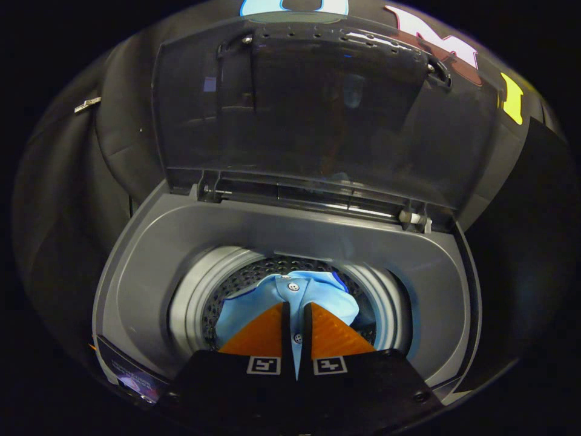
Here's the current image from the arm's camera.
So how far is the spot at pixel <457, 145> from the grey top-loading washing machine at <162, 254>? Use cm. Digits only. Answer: 33.6
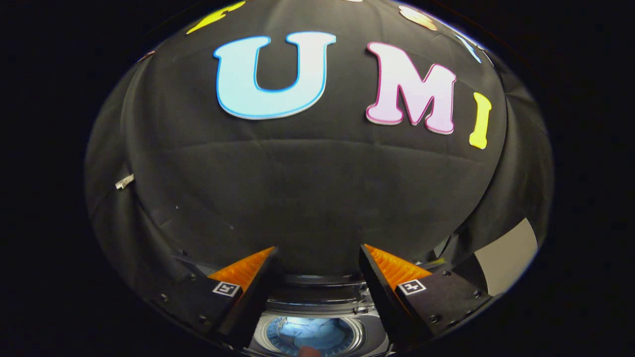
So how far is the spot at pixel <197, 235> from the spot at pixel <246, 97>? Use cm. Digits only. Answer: 66.2
